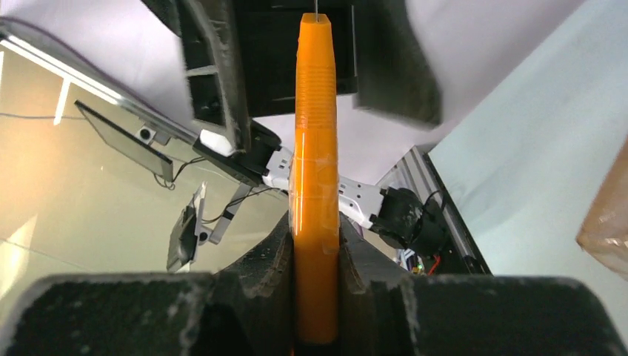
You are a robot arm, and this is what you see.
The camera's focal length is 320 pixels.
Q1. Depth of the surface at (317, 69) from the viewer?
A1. Around 102 mm

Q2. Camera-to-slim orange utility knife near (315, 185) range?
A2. Around 96 mm

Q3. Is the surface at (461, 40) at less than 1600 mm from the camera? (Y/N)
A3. Y

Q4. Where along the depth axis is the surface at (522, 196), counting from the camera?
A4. Around 478 mm

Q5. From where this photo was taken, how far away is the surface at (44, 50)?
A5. Around 687 mm

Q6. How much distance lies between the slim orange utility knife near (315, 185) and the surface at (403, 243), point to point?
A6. Around 452 mm

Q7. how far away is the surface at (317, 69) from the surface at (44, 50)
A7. Around 868 mm

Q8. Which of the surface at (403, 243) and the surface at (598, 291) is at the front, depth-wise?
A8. The surface at (598, 291)

